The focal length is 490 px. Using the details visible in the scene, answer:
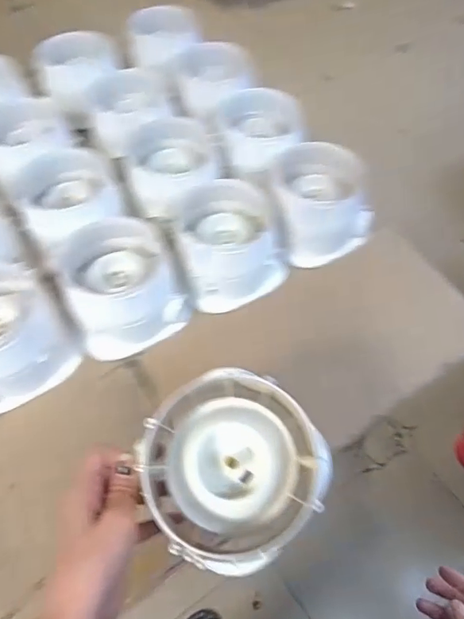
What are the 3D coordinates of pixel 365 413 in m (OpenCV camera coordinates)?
(0.154, 0.119, 0.560)

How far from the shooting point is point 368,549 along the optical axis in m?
1.262

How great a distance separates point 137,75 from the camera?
0.737m

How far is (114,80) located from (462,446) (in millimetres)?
1307

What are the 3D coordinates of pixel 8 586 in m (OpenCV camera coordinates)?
(-0.216, 0.268, 0.479)

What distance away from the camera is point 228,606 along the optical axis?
1.226 metres

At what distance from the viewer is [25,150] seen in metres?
0.712

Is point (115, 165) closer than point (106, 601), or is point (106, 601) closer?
point (106, 601)

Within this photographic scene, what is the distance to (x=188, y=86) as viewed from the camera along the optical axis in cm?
78.0

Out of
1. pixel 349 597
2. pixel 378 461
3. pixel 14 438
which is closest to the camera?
pixel 14 438

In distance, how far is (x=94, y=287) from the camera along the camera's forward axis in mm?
569

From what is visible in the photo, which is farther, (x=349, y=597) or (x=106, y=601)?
(x=349, y=597)

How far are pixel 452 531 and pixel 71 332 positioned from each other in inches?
47.86

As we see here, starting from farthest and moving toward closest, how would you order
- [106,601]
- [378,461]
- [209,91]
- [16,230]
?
[378,461] → [209,91] → [16,230] → [106,601]

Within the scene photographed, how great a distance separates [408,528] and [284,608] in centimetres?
38.6

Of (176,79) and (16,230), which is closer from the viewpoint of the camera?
(16,230)

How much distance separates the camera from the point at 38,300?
547mm

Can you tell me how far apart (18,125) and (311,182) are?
1.383 feet

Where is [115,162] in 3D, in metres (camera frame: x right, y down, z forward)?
(-0.155, -0.196, 0.656)

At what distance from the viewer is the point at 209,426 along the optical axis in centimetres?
36.2

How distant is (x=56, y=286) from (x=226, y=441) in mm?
301

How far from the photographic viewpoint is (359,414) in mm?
562

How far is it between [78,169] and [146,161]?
0.293 feet
